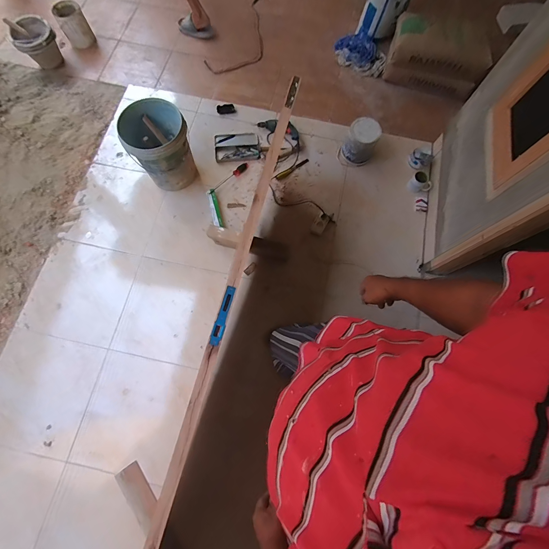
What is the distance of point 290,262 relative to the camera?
5.106ft

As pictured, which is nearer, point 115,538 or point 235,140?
point 115,538

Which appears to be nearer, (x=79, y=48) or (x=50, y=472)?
(x=50, y=472)

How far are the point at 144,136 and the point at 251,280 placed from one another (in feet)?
2.980

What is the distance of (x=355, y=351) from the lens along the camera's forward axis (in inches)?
15.96

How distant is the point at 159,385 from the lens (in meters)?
1.363

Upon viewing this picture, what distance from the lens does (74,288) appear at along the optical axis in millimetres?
1490

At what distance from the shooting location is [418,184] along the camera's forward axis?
1701 mm

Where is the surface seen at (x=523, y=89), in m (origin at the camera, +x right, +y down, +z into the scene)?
(0.990, -0.733, 1.140)

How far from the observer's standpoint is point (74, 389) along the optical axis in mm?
1344

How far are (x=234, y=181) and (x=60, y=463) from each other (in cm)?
162.1

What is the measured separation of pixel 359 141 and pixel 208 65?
1.256 metres

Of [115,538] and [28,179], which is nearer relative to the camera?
[115,538]

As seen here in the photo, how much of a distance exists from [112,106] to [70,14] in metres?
0.705

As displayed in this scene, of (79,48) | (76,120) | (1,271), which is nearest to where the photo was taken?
(1,271)

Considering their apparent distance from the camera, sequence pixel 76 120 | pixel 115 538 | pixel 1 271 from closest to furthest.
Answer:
pixel 115 538
pixel 1 271
pixel 76 120

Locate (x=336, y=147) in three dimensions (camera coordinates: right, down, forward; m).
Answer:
(0.376, -0.774, 1.746)

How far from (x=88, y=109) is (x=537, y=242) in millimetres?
2520

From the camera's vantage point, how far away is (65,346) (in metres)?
1.401

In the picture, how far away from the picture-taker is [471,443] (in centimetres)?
17.3

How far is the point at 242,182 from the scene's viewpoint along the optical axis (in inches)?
67.28

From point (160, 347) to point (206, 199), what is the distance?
2.725 feet

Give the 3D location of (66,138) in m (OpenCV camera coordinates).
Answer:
(-1.246, -0.813, 1.722)
